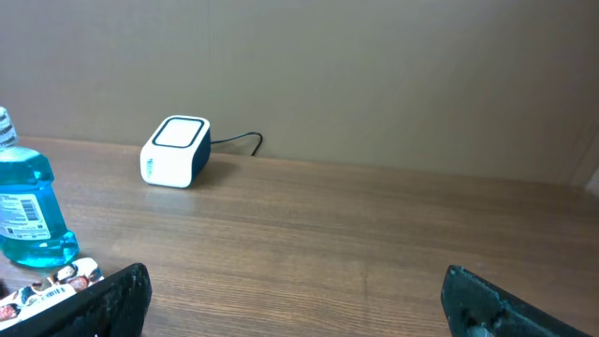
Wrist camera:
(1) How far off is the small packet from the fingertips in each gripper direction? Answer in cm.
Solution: 23.3 centimetres to the left, 14.8 centimetres down and 12.7 centimetres forward, relative to the hand.
